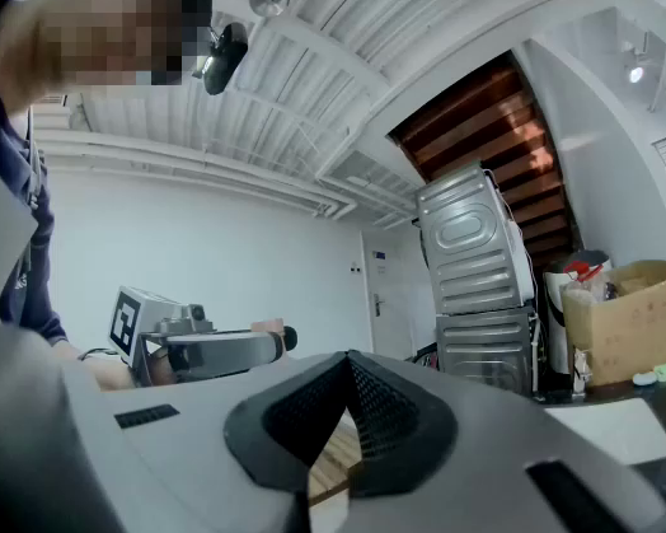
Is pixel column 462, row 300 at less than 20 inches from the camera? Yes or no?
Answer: no
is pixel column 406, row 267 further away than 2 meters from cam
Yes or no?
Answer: yes
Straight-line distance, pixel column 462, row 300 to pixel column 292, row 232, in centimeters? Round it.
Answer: 186 centimeters
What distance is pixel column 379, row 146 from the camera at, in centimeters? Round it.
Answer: 151 centimeters
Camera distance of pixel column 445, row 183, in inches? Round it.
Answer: 39 inches
